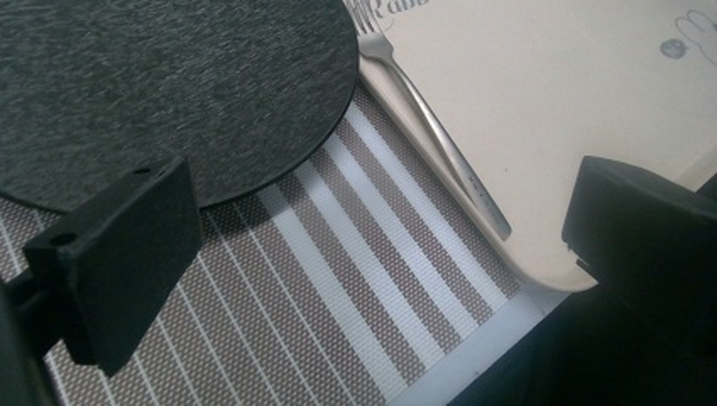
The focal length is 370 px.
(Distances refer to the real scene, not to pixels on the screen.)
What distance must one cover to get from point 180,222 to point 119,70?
166 millimetres

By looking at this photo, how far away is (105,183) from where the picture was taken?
16.3cm

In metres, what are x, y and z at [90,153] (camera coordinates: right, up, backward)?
(-0.125, 0.023, -0.170)

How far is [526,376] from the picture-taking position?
0.175 meters

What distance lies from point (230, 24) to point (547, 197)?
214mm

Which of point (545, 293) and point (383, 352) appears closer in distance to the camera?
point (383, 352)

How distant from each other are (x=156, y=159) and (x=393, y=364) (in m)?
0.147

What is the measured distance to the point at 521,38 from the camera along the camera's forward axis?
274mm

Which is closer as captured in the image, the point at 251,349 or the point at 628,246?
the point at 628,246

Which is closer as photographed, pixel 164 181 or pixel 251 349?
pixel 164 181

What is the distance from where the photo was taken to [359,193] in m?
0.199

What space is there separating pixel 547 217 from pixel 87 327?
0.714ft

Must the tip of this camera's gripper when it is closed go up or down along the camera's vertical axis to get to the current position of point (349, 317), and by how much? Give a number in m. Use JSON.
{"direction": "down", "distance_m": 0.058}

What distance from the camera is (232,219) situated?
0.181m

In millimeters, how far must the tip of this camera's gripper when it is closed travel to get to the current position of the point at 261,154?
89

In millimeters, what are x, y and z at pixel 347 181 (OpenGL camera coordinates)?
(-6, 12, -201)

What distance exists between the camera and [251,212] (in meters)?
0.184

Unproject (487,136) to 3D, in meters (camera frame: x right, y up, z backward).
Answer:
(0.081, 0.042, -0.229)

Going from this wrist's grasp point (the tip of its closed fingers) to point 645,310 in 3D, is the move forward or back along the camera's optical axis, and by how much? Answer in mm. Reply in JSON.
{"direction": "back", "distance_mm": 36}

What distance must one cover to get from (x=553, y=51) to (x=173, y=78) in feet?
0.861

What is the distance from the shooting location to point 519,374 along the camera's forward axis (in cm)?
17.4

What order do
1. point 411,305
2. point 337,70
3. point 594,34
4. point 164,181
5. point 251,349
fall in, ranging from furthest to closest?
point 594,34 → point 337,70 → point 411,305 → point 251,349 → point 164,181

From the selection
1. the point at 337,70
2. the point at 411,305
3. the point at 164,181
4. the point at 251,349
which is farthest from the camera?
the point at 337,70

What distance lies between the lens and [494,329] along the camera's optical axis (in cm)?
18.1

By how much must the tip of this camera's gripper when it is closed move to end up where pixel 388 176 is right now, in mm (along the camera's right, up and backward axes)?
(12, 10, -99)

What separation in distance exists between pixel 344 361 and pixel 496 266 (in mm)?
94

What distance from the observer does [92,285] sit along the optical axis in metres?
0.056
